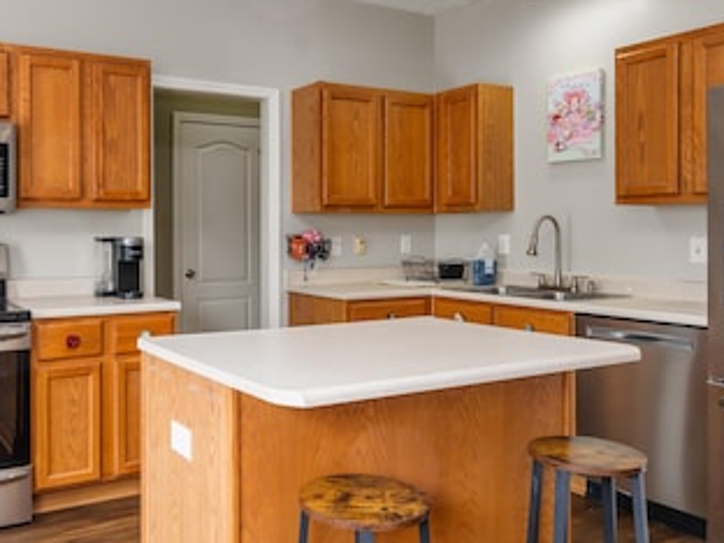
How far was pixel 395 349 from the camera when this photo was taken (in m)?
2.07

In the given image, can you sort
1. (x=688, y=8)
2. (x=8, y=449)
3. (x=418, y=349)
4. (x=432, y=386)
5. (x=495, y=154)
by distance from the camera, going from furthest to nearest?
(x=495, y=154)
(x=688, y=8)
(x=8, y=449)
(x=418, y=349)
(x=432, y=386)

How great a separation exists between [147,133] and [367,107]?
1.51 metres

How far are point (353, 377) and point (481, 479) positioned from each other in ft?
2.46

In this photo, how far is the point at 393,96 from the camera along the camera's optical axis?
4581 millimetres

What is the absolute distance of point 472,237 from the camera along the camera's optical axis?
16.3ft

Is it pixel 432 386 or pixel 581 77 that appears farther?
pixel 581 77

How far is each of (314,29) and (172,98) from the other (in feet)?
3.60

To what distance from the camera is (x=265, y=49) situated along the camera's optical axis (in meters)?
4.32

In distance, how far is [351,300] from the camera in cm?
409

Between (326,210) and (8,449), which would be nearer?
(8,449)

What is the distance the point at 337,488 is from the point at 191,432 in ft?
1.41

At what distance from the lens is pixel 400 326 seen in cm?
255

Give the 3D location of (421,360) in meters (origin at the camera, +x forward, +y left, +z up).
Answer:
(1.90, -0.14, -0.22)

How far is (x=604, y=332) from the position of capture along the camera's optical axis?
3.49 metres

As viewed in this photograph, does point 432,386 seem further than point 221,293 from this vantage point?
No

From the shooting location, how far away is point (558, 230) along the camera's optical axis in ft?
14.6

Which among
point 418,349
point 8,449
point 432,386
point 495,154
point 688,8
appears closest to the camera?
point 432,386

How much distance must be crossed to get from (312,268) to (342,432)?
2.73 metres

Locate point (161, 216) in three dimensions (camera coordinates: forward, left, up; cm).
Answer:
(479, 140, 38)

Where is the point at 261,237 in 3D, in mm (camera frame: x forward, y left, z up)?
(4992, 727, 242)

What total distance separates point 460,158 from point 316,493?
328 centimetres

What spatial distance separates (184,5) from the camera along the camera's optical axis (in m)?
3.96
